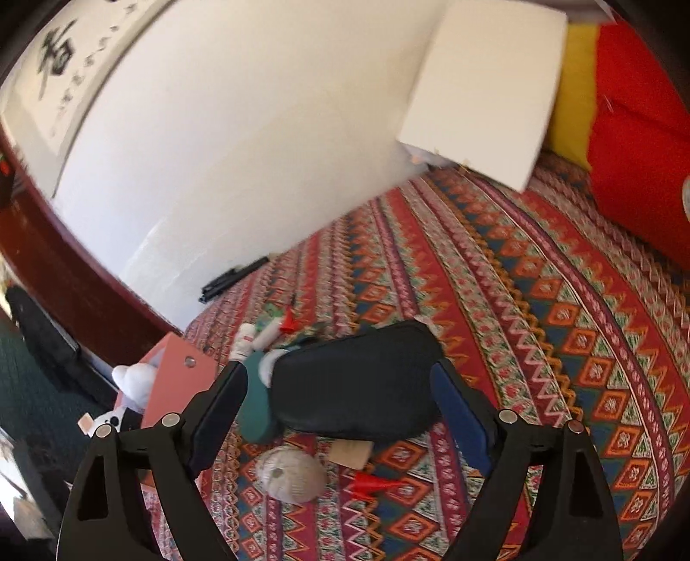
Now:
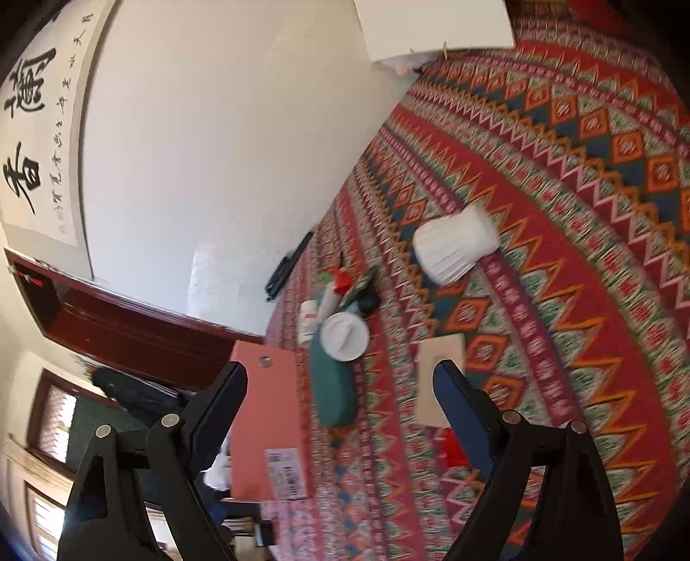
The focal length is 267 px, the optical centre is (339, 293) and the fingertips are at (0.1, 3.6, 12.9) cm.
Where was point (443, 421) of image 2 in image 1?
[352, 463]
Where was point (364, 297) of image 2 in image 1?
[306, 345]
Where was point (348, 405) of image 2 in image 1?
[268, 430]
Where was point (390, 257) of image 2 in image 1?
[340, 321]
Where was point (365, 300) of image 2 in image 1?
[306, 347]
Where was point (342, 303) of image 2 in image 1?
[286, 342]
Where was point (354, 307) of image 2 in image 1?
[295, 349]
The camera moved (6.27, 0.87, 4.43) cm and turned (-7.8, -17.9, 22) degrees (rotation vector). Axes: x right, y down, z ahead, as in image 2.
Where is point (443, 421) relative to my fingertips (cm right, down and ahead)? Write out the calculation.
Match in image 1: (352, 463)
Lens distortion: noticeable, but triangulation still works here
Corrected for the turn = (352, 463) rotated by (7.8, 17.9, -22) degrees = (494, 397)
Parallax in x = 494 − 443 = 51 px
Pixels from centre = 494 − 339 = 155 px
Depth = (focal length × move right − pixels from centre × move ahead) / parallax = (267 × 6.27 − 155 × 4.43) / 51 = (1674.09 − 686.65) / 51 = 987.44 / 51 = 19.4 cm
Right of the camera ≈ 8.7 cm
Down from the camera ≈ 10.9 cm
From the fingertips = (right, down, depth) − fingertips = (8.7, 10.9, 19.4) − (0.1, 3.6, 12.9) = (8.6, 7.3, 6.5) cm
Is that point where the fingertips would close? no
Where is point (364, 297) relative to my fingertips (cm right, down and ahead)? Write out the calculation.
Match in image 1: (306, 345)
Lens distortion: small
Corrected for the turn = (306, 345) rotated by (7.8, 17.9, -22) degrees = (403, 302)
Parallax in x = 403 − 364 = 39 px
Pixels from centre = 403 − 339 = 64 px
Depth = (focal length × move right − pixels from centre × move ahead) / parallax = (267 × 6.27 − 64 × 4.43) / 39 = (1674.09 − 283.52) / 39 = 1390.57 / 39 = 35.7 cm
Right of the camera = (x − centre x) × depth / focal length = (364 − 339) × 35.7 / 267 = 3.3 cm
Down from the camera = (y − centre y) × depth / focal length = (297 − 293) × 35.7 / 267 = 0.5 cm
From the fingertips = (right, down, depth) − fingertips = (3.3, 0.5, 35.7) − (0.1, 3.6, 12.9) = (3.2, -3.1, 22.8) cm
Is that point where the fingertips would close? no
